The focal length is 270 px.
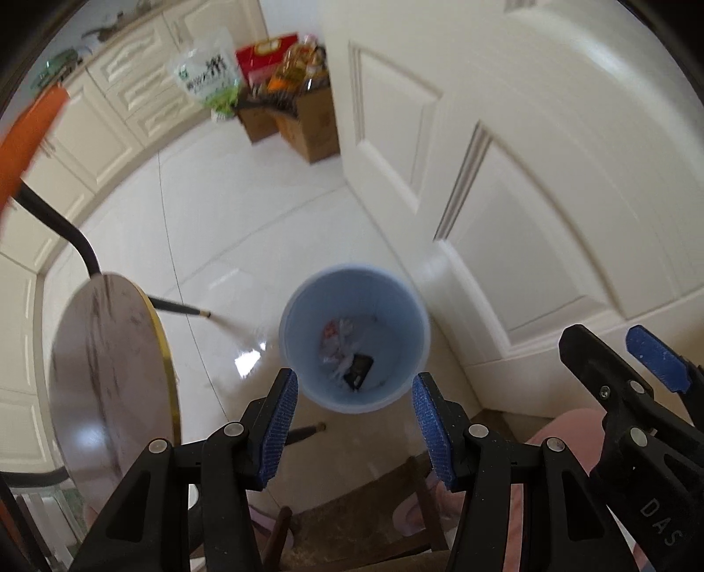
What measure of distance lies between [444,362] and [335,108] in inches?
28.39

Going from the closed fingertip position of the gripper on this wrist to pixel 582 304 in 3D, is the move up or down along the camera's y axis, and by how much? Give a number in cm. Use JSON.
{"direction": "up", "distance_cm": 4.1}

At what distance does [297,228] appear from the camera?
0.833m

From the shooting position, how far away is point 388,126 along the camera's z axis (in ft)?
1.450

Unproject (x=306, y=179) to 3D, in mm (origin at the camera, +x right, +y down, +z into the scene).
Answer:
(-159, -456, 893)

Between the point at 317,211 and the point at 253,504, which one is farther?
the point at 317,211

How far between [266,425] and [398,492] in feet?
2.215

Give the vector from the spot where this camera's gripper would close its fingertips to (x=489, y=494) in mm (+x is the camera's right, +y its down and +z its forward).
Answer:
(35, 12, -77)

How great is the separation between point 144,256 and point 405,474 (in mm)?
1149

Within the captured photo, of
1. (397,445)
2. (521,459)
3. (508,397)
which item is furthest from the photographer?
(397,445)

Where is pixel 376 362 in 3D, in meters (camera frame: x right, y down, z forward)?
(0.061, 0.131, 0.690)

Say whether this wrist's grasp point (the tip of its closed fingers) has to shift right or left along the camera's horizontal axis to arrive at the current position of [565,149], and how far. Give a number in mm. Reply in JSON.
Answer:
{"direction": "right", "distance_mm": 191}

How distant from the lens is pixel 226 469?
2.44 inches

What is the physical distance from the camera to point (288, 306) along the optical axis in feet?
1.543

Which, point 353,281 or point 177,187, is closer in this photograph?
point 353,281

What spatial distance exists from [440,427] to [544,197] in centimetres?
27.3

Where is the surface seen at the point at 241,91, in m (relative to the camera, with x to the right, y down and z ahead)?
(-0.456, -0.907, 0.828)

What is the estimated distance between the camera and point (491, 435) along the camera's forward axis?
0.075 meters

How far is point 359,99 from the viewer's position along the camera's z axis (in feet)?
1.527

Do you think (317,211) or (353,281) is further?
(317,211)

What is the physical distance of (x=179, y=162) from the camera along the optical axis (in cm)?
100.4

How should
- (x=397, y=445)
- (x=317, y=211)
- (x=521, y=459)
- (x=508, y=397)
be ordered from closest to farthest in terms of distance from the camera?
(x=521, y=459) < (x=508, y=397) < (x=397, y=445) < (x=317, y=211)

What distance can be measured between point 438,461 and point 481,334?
1.622 feet

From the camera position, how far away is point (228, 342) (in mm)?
736

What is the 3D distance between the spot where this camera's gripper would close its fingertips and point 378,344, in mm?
578

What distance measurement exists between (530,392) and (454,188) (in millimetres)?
388

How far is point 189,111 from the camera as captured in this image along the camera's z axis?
0.973 metres
